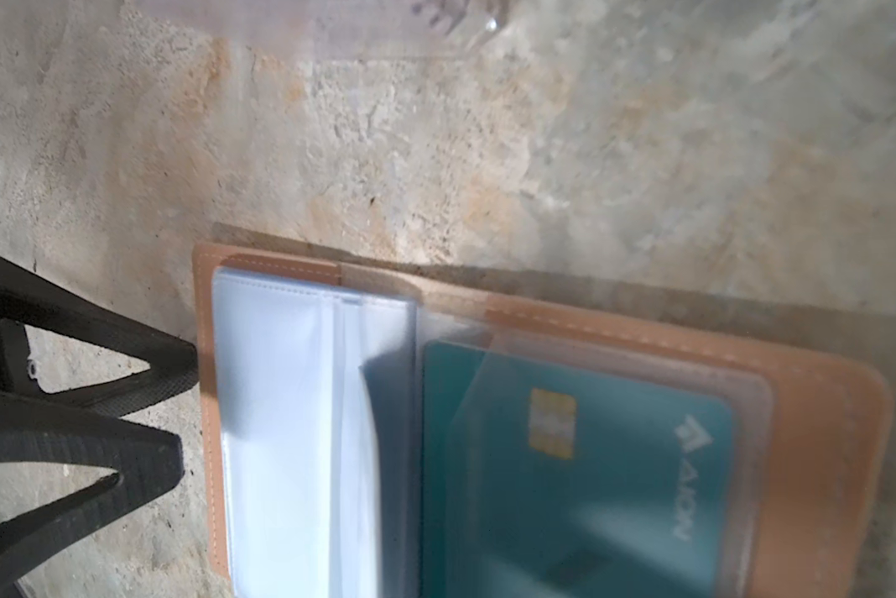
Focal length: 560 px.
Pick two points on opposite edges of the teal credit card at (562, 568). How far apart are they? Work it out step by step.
Real span ≈ 5.8 cm
Edge pixels: (422, 557), (717, 581)
Span in pixels = √((717 - 422)² + (581 - 557)²) = 296 px
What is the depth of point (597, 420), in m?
0.09
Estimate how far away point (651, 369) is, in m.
0.09
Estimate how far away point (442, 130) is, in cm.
11.5
